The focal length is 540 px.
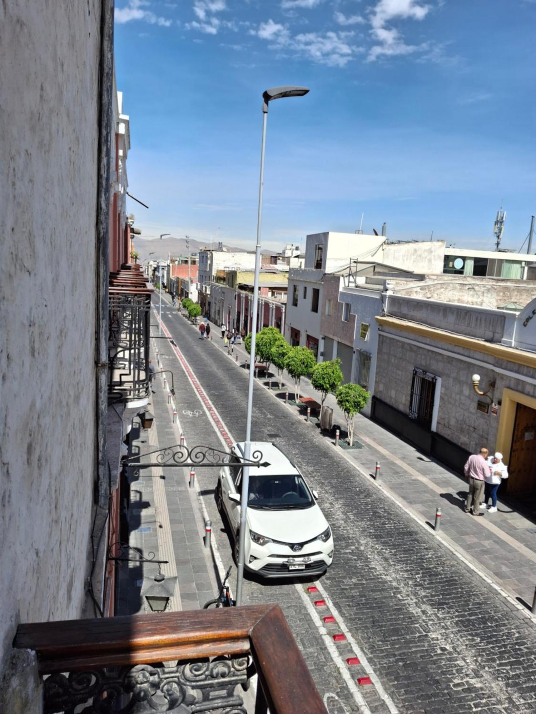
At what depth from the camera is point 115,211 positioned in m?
11.8

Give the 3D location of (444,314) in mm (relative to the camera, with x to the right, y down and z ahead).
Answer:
(5551, -1344, 17016)

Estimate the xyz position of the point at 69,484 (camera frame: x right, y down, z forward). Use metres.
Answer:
(-0.94, 0.61, 2.56)

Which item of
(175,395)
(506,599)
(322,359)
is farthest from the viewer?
(322,359)

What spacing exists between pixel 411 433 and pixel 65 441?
1723 centimetres

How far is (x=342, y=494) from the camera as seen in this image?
44.6ft

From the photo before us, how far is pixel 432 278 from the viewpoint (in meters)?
23.4

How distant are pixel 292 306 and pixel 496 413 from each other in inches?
813

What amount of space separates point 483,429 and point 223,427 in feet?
28.2

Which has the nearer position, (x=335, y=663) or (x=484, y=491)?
(x=335, y=663)

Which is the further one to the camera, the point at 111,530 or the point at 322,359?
the point at 322,359

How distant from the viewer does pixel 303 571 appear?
938 centimetres

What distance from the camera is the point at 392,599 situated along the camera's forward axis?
9.16m

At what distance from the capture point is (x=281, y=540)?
924 cm

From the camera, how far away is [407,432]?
18.7m

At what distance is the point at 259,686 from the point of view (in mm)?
1787

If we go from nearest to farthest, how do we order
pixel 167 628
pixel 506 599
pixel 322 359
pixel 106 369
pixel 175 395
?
pixel 167 628 → pixel 106 369 → pixel 506 599 → pixel 175 395 → pixel 322 359

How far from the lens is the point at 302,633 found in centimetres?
822

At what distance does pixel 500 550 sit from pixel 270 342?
56.4 feet

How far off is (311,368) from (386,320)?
407cm

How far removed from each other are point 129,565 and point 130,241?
2401cm

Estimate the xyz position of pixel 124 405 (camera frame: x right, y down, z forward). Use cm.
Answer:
(-183, 61, 689)
